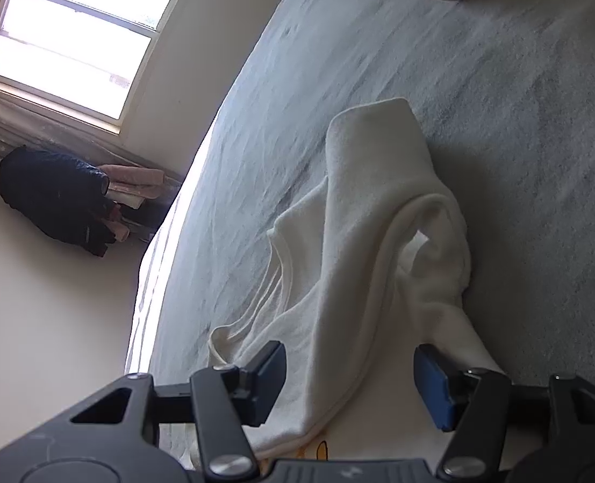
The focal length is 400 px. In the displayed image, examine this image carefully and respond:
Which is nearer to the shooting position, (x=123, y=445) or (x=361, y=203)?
(x=123, y=445)

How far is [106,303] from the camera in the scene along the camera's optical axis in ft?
7.557

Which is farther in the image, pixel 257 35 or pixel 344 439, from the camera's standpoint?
pixel 257 35

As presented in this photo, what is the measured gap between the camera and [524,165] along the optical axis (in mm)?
144

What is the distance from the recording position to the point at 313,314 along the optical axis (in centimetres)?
22.2

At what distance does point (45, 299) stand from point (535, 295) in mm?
2531

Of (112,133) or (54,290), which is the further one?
(112,133)

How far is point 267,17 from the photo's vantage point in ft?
6.960

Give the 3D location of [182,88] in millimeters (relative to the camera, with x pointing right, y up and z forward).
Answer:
(-747, 962, 2335)

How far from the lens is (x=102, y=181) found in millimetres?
2267

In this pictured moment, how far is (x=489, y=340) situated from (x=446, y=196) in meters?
0.061

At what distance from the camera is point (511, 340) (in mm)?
124

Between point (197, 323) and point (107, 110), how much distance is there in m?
2.483

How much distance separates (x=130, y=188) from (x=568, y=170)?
2.660 m

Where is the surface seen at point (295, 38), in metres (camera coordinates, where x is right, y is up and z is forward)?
(-0.013, 0.375, 0.675)

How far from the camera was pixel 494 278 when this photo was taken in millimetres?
141

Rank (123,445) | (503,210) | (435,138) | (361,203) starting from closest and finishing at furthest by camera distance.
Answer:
(123,445), (503,210), (361,203), (435,138)

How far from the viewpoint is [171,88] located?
7.640 feet

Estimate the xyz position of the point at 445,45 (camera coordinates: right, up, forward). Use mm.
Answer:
(94, 131, 229)

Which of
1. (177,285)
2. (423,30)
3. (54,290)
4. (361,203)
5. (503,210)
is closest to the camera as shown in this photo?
(503,210)

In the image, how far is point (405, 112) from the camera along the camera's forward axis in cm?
19.4

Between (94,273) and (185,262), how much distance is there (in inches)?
75.83
